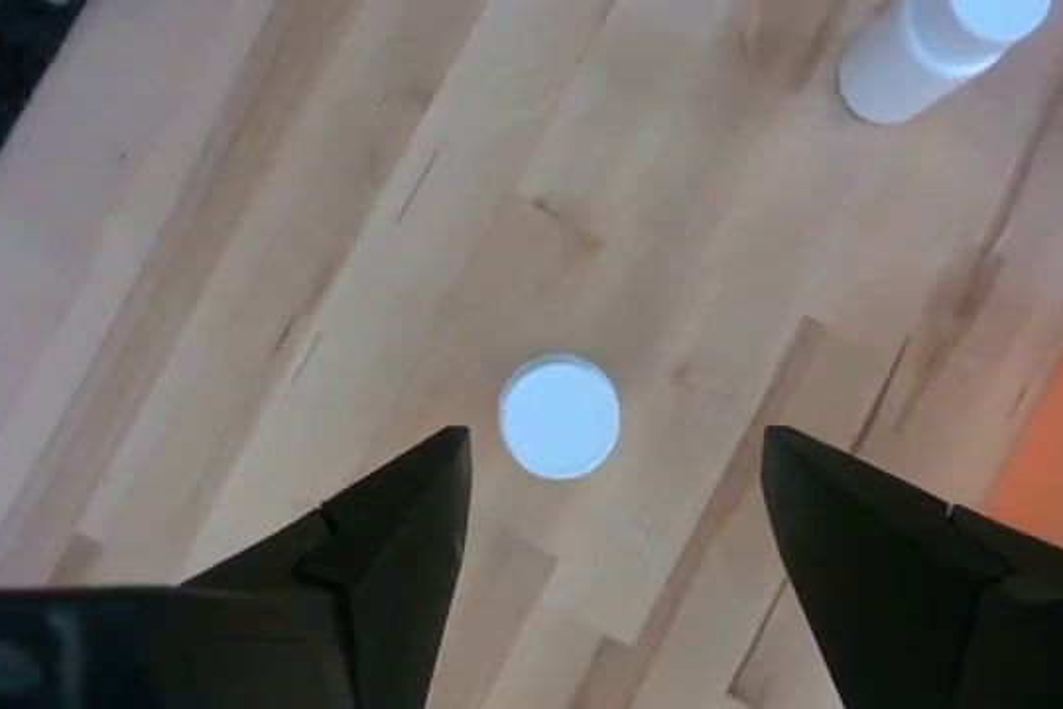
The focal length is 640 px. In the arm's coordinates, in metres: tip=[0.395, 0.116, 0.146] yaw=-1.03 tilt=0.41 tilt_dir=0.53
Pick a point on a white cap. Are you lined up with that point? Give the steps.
White cap: at (560, 400)
Spot straight below the gripper: (603, 427)
Offset right in the image ≈ -0.014 m
Offset up in the image ≈ 0.008 m
Image right, in the arm's axes = (cos(yaw), sin(yaw)) = (cos(-1.03), sin(-1.03)) = (0.515, -0.857)
Image up, in the arm's axes = (-sin(yaw), cos(yaw)) = (0.857, 0.515)
Move = offset right · image right + offset up · image up = -0.014 · (0.515, -0.857) + 0.008 · (0.857, 0.515) = (0.000, 0.016) m
New position = tip + move = (0.395, 0.116) + (0.000, 0.016) = (0.395, 0.132) m
Distance to move = √(0.000² + 0.016²) = 0.016 m
Lined up (within 0.02 m)? 0.016 < 0.02, so yes
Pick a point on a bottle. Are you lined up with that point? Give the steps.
Bottle: at (936, 40)
Spot straight below the gripper: (603, 427)
Offset right in the image ≈ 0.111 m
Offset up in the image ≈ 0.127 m
Image right, in the arm's axes = (cos(yaw), sin(yaw)) = (cos(-1.03), sin(-1.03)) = (0.515, -0.857)
Image up, in the arm's axes = (-sin(yaw), cos(yaw)) = (0.857, 0.515)
Move = offset right · image right + offset up · image up = 0.111 · (0.515, -0.857) + 0.127 · (0.857, 0.515) = (0.166, -0.030) m
New position = tip + move = (0.395, 0.116) + (0.166, -0.030) = (0.561, 0.086) m
Distance to move = √(0.166² + (-0.030)²) = 0.169 m
Lined up (within 0.02 m)? 0.169 ≥ 0.02, so no
